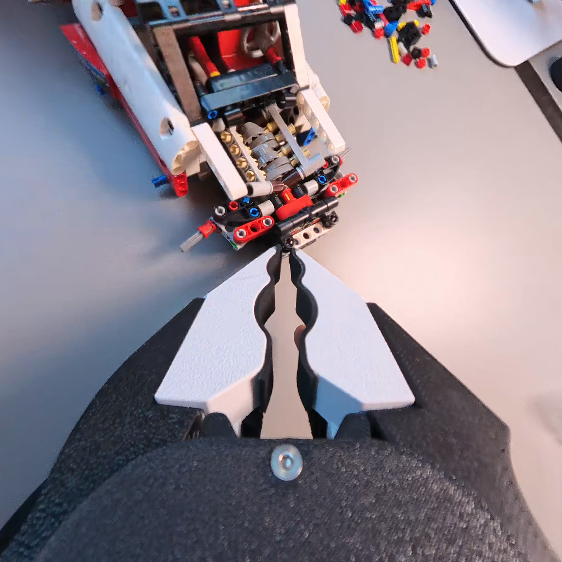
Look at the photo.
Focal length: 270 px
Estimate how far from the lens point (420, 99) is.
22.7cm
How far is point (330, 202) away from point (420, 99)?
16.5cm
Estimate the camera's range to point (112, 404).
6.5cm
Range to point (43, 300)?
14.3cm
